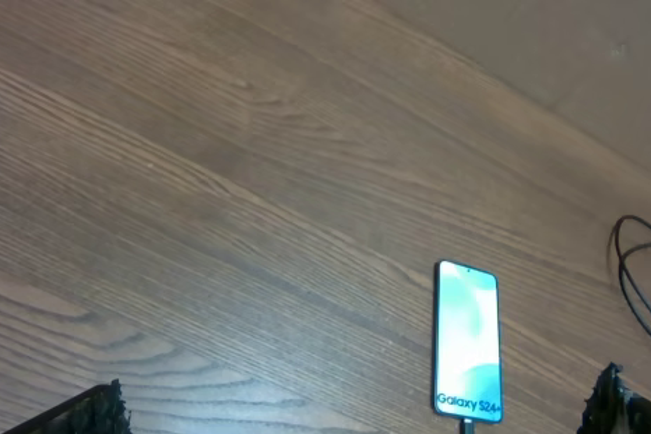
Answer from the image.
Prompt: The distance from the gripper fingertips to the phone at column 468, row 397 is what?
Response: ~37.0 centimetres

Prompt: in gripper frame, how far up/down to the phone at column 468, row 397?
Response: 24.1 centimetres down

